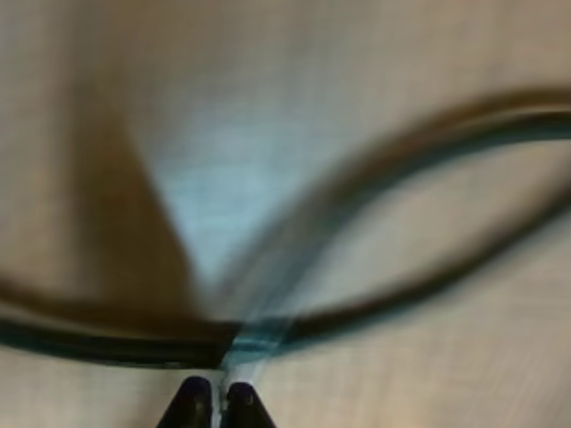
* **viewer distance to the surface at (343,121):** 9.7 centimeters
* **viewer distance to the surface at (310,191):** 10.1 centimeters
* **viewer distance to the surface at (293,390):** 12.5 centimeters
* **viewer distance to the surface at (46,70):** 7.6 centimeters
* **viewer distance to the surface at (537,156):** 11.6 centimeters
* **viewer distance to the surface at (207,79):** 8.5 centimeters
